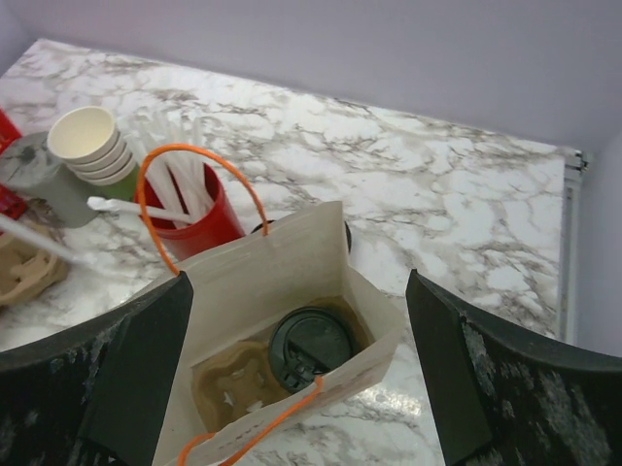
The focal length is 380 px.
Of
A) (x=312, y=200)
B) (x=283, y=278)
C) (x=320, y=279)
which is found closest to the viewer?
(x=283, y=278)

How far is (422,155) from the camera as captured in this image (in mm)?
653

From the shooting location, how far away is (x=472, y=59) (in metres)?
0.572

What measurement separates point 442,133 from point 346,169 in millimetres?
189

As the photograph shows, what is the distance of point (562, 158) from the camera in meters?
0.638

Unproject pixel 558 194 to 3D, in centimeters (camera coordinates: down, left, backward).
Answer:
(-6.5, -39.3, -60.6)

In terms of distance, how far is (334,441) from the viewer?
46.3cm

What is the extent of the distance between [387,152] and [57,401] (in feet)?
2.090

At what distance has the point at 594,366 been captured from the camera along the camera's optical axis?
61 mm

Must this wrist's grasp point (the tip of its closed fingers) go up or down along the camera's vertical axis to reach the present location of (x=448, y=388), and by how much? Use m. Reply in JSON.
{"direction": "down", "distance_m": 0.023}

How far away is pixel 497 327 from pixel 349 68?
0.651 meters

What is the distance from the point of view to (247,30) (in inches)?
25.94

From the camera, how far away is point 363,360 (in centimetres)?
27.2

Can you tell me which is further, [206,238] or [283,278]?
[206,238]

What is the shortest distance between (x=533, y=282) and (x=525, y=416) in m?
0.551

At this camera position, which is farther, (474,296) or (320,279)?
(474,296)

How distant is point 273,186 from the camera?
0.638 m

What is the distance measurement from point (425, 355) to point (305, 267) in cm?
25.5

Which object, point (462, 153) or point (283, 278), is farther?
point (462, 153)

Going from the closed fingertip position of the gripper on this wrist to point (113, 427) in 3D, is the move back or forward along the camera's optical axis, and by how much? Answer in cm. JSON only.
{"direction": "back", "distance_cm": 5.8}

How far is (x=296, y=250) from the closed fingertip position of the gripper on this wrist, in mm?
195

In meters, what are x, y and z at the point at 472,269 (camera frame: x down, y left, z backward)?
(0.050, -0.232, -0.555)

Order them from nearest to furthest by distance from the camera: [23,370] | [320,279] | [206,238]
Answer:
[23,370] < [320,279] < [206,238]

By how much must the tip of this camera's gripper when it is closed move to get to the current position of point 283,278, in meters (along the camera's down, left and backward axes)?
(0.023, 0.024, -0.228)

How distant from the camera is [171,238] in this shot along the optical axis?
0.449 metres

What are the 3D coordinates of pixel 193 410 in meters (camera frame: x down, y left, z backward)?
(0.198, 0.135, -0.427)

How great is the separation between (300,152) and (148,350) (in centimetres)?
58.5
